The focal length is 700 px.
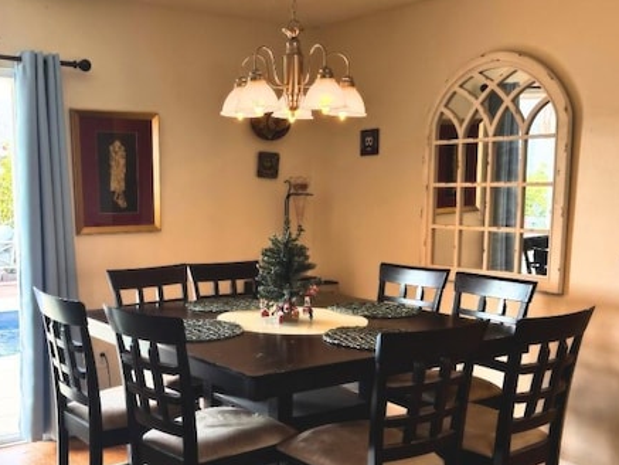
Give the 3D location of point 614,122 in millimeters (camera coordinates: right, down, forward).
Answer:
(1377, -495, 3309)

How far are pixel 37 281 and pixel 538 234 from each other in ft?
8.51

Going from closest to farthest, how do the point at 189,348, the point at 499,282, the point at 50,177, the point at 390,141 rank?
the point at 189,348, the point at 499,282, the point at 50,177, the point at 390,141

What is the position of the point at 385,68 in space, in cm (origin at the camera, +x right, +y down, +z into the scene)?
(46, -99, 434)

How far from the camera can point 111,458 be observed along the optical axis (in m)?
3.55

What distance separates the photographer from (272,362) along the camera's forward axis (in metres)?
2.13

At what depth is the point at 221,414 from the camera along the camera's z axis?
242 centimetres

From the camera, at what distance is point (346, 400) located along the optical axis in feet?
9.38

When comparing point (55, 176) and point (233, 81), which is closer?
point (55, 176)

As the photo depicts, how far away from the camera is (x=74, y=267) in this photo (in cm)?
371

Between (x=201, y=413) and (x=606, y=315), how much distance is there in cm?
200

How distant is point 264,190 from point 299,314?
6.17 feet

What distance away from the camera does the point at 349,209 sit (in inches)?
181

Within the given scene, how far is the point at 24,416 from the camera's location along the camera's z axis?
12.0 ft

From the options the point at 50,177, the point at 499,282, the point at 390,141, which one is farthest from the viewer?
the point at 390,141

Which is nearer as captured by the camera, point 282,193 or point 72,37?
point 72,37

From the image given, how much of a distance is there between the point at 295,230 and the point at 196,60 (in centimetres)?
128

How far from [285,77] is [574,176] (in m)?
1.63

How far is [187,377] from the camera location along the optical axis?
6.62ft

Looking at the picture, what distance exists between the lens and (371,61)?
4.42 meters

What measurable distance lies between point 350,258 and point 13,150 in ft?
7.13

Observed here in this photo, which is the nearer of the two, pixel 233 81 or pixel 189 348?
pixel 189 348

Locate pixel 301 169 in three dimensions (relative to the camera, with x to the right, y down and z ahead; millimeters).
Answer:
(-62, -429, 4783)
